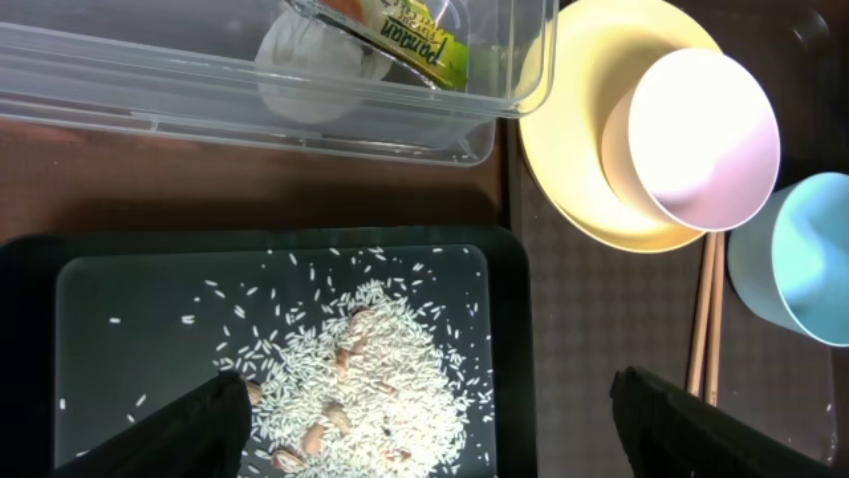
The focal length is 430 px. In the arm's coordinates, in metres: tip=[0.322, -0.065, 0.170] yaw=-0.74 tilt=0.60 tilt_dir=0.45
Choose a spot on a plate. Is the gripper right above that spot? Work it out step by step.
Plate: pixel (617, 33)
Spot straight below the gripper: (355, 320)
Offset right in the picture ≈ 0.184 m
Offset up in the picture ≈ 0.206 m
Picture right, in the arm's axes = (cos(yaw), sin(yaw)) = (cos(-0.74), sin(-0.74)) = (0.738, -0.674)
Picture up, in the arm's axes = (-sin(yaw), cos(yaw)) = (0.674, 0.738)
Move = offset right × picture right + offset up × picture up = 0.184 × (0.738, -0.674) + 0.206 × (0.674, 0.738) = (0.275, 0.028) m
Target = tip + move = (0.322, -0.065) + (0.275, 0.028) = (0.597, -0.037) m
Distance to move = √(0.275² + 0.028²) = 0.276 m
Lined up (within 0.02 m)? 0.276 ≥ 0.02, so no
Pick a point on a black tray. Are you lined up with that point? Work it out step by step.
Black tray: pixel (130, 259)
Spot straight below the gripper: (355, 320)
Offset right in the picture ≈ -0.125 m
Offset up in the picture ≈ 0.035 m
Picture right, in the arm's axes = (cos(yaw), sin(yaw)) = (cos(-0.74), sin(-0.74)) = (0.738, -0.674)
Picture up, in the arm's axes = (-sin(yaw), cos(yaw)) = (0.674, 0.738)
Move = offset right × picture right + offset up × picture up = -0.125 × (0.738, -0.674) + 0.035 × (0.674, 0.738) = (-0.069, 0.110) m
Target = tip + move = (0.322, -0.065) + (-0.069, 0.110) = (0.253, 0.045) m
Distance to move = √((-0.069)² + 0.110²) = 0.130 m
Lined up (within 0.02 m)? 0.130 ≥ 0.02, so no
